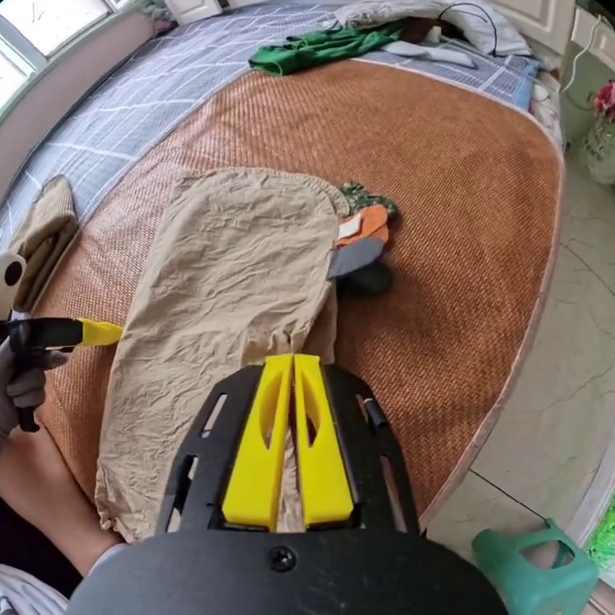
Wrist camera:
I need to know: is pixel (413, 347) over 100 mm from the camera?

yes

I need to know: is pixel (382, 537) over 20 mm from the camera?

yes

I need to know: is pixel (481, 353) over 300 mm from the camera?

no

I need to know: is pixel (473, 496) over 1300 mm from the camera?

no

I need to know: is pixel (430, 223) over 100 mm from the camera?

yes

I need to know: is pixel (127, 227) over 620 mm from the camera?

no

